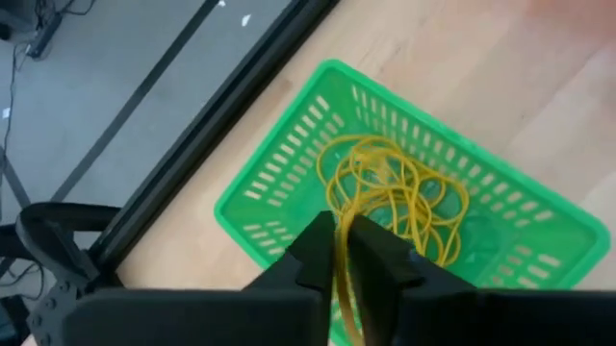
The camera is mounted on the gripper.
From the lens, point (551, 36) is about 19 cm away.
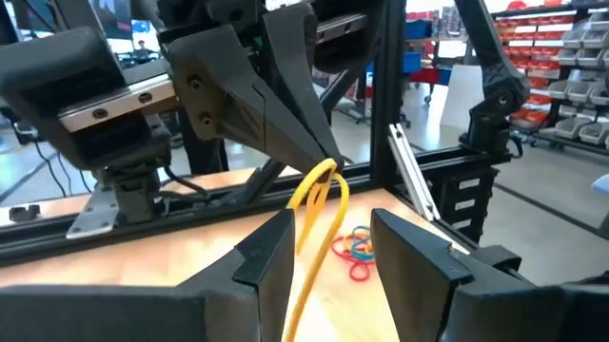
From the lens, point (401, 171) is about 45 cm away.
